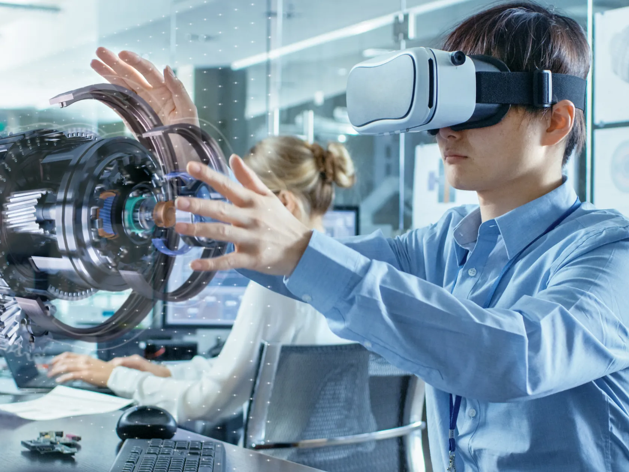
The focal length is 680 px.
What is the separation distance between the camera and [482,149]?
0.75 metres

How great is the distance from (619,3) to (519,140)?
168 cm

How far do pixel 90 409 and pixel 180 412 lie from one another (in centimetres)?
15

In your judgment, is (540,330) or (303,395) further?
(303,395)

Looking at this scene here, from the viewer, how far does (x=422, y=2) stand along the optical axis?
9.83ft

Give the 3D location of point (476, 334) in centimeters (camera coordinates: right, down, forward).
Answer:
(14, 8, 56)

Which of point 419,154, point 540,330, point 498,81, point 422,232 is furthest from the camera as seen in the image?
point 419,154

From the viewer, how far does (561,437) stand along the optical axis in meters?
0.73

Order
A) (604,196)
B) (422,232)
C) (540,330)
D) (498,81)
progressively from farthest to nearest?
(604,196) > (422,232) > (498,81) > (540,330)

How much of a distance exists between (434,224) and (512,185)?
0.73 feet

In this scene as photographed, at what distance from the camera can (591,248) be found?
0.70m

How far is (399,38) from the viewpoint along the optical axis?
3.06m

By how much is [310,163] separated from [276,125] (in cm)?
84

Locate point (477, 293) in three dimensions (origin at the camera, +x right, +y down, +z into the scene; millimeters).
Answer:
(202, 71, 833)

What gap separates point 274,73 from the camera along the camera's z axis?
1.83 m

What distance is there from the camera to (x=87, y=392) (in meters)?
1.01

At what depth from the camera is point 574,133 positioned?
86cm

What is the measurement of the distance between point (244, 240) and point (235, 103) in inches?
17.5

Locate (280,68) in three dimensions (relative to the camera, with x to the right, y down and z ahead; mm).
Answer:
(-165, -828, 3349)

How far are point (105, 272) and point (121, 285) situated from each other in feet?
0.13

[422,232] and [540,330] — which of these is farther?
[422,232]

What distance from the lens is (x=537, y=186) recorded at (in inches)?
32.7

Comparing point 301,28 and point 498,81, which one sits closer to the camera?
point 498,81
